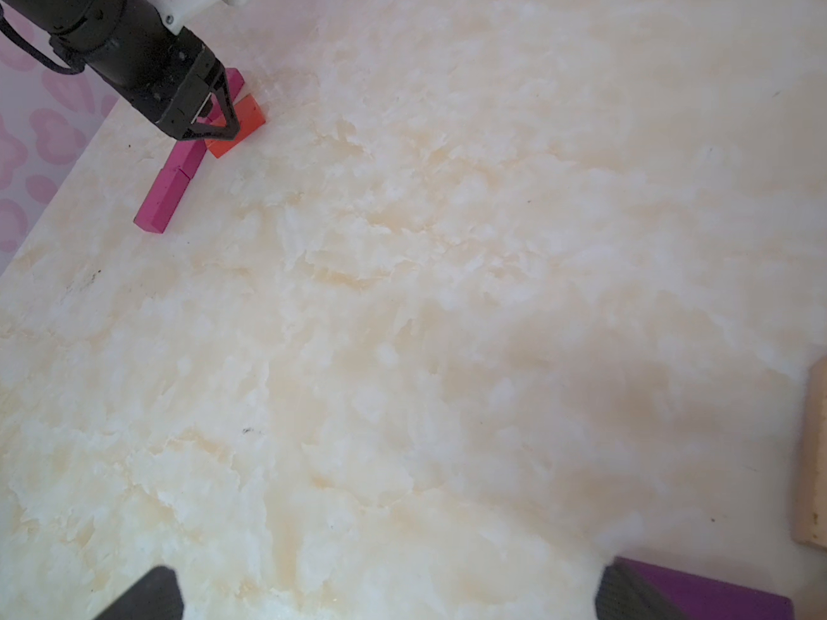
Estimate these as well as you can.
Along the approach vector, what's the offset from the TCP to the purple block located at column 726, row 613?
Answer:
1.7 inches
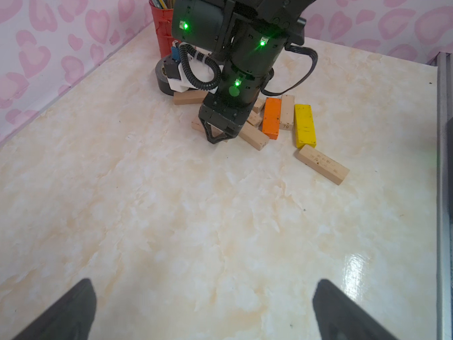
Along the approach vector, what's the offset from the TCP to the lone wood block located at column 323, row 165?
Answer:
9.9 inches
